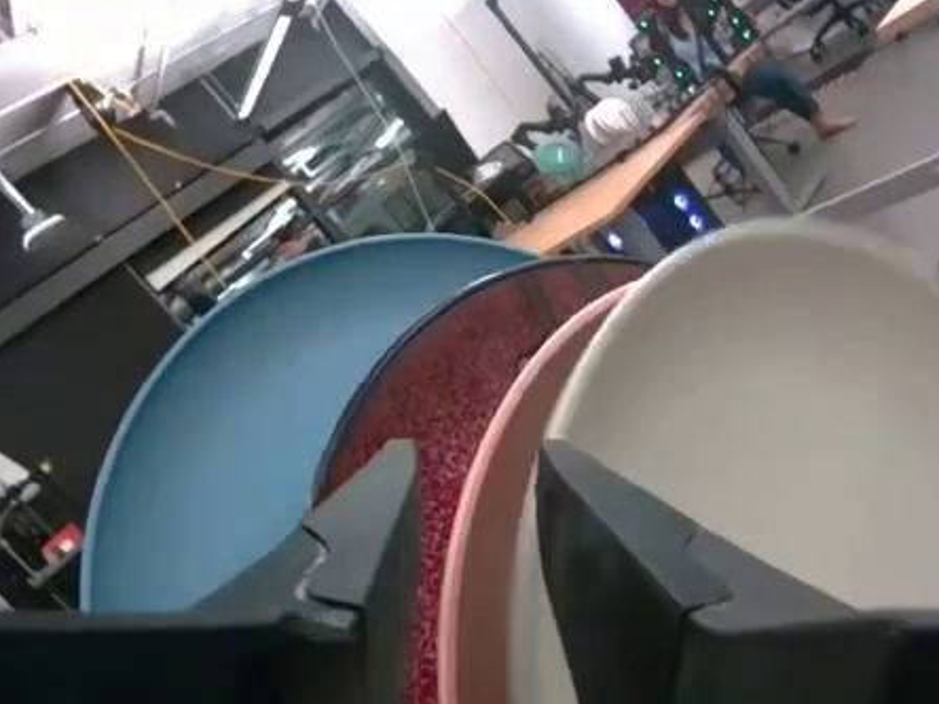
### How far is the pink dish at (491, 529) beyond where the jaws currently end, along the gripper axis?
1.4 cm.

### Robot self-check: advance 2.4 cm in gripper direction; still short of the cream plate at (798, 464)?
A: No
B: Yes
B

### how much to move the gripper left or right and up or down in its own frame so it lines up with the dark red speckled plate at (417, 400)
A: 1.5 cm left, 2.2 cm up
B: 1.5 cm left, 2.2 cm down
B

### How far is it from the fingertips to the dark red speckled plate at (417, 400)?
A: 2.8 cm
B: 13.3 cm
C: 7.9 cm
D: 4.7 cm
C

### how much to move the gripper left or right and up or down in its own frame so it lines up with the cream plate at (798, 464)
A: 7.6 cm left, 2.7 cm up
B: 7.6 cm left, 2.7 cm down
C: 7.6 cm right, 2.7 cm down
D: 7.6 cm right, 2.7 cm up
C

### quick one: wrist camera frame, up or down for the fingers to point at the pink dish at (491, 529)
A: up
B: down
B

